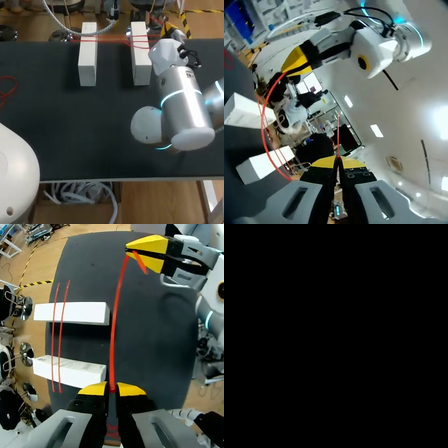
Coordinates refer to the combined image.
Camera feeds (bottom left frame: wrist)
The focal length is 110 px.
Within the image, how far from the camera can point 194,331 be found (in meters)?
0.400

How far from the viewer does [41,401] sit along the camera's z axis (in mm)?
1371

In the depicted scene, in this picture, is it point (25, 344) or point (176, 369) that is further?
point (25, 344)

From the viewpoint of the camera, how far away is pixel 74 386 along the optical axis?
340mm

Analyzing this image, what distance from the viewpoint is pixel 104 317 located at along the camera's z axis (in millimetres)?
329

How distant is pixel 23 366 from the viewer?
4.573ft

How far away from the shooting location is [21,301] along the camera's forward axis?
1.201 m

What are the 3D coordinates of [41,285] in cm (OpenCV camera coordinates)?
(-104.8, -73.7, 132.0)

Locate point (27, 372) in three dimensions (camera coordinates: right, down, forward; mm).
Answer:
(-1378, 595, 1388)

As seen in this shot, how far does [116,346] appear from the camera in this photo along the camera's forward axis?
0.435 m

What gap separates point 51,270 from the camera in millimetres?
1299

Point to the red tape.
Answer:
(114, 324)

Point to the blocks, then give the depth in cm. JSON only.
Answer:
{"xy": [70, 370], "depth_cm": 34.0}

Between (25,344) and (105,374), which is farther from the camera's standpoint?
(25,344)

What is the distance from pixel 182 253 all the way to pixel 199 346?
1290mm

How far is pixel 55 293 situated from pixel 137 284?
0.374 meters

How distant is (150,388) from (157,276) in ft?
1.575

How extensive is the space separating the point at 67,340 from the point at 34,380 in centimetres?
154.0

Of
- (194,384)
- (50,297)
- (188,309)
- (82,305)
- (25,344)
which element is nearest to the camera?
(82,305)
